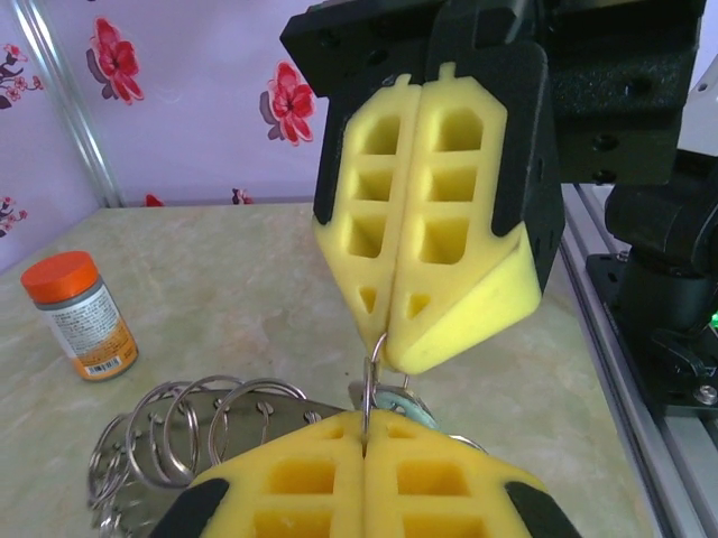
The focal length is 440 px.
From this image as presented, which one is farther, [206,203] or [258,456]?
[206,203]

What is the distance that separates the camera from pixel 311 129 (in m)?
0.674

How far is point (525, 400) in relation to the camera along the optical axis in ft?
1.078

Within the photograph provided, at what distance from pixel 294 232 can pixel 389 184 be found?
1.659ft

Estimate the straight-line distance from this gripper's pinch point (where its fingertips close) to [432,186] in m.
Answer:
0.050

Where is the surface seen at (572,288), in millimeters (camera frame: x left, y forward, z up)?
(-213, 437, -20)

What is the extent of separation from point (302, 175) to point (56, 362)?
431mm

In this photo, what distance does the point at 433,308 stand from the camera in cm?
9.0

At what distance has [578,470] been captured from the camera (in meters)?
0.279

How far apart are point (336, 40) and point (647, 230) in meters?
0.285

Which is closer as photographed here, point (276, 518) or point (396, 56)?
point (276, 518)

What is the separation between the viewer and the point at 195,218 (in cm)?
67.9

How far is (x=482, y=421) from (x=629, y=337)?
149mm

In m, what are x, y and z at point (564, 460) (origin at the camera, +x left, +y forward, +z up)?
(-0.134, 0.286, -0.125)

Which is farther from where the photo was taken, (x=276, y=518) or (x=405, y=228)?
(x=405, y=228)

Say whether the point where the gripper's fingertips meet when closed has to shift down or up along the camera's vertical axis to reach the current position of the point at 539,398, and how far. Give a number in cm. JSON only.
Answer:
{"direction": "down", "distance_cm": 6.8}

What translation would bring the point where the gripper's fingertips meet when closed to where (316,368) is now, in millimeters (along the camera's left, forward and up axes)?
(38, 286, -56)

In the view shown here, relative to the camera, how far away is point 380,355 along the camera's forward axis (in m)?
0.097

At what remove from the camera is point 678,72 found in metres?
0.101

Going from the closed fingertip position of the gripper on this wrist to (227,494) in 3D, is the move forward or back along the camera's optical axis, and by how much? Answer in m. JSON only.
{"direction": "back", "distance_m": 0.035}

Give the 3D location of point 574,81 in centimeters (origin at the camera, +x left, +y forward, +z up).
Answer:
(-5.5, 11.1, 4.8)

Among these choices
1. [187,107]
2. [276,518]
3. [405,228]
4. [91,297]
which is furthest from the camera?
[187,107]

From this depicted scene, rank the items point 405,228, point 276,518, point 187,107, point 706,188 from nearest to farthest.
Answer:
point 276,518, point 405,228, point 706,188, point 187,107

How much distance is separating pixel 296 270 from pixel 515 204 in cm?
44.6

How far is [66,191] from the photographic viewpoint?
0.712 m

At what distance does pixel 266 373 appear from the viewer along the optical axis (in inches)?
15.01

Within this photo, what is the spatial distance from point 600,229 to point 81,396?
57.1 cm
